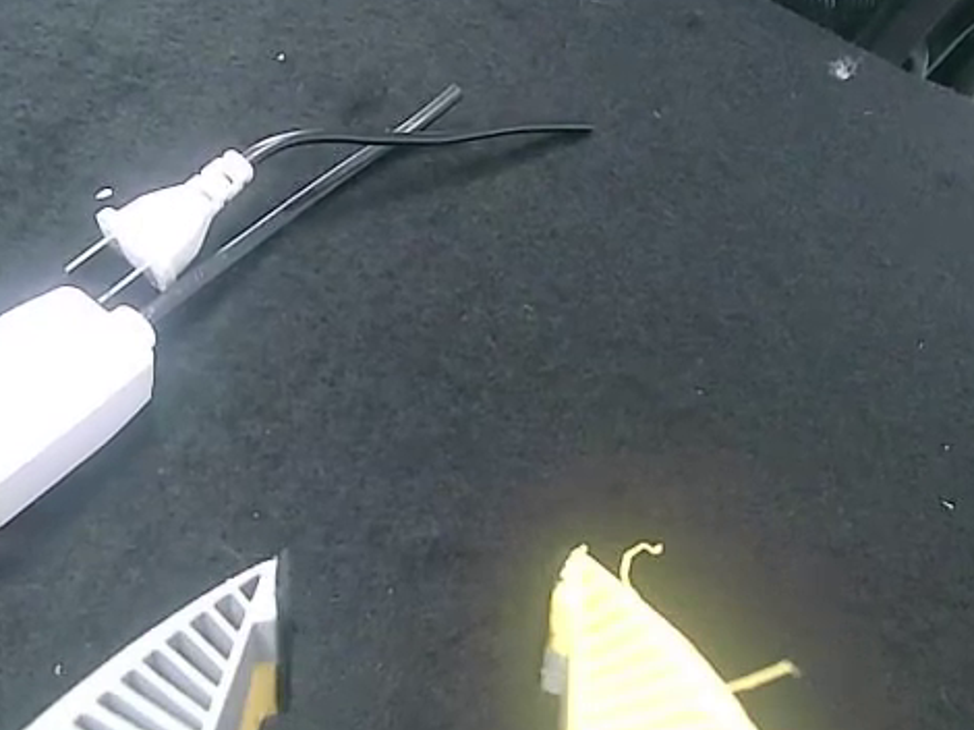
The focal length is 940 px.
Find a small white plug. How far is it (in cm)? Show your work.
Position in the image: (158, 233)
Edge pixels: (158, 191), (190, 260)
Size in the image = √((190 − 158)² + (260 − 191)²) = 76 px
Actual size ≈ 1.9 cm
Distance from the camera = focal length × actual size ÷ size in the image = 940 × 1.9 ÷ 76 = 23.5 cm
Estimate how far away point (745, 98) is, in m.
0.35
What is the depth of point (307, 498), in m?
0.22
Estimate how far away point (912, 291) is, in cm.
31.1
